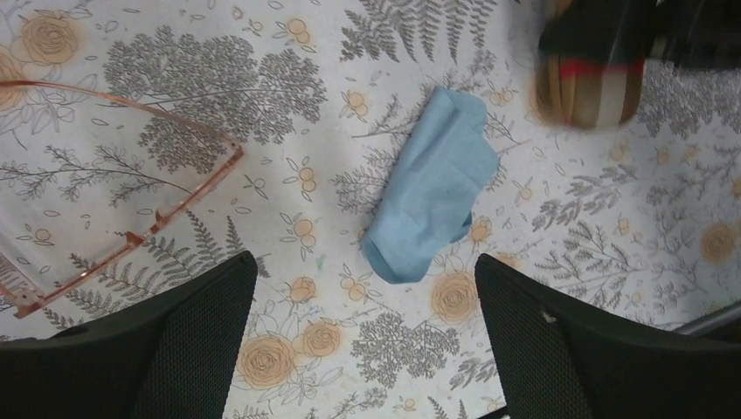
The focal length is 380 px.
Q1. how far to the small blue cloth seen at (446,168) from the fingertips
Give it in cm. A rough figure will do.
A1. 14 centimeters

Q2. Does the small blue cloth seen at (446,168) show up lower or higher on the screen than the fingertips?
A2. higher

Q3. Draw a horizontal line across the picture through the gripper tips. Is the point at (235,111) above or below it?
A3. above

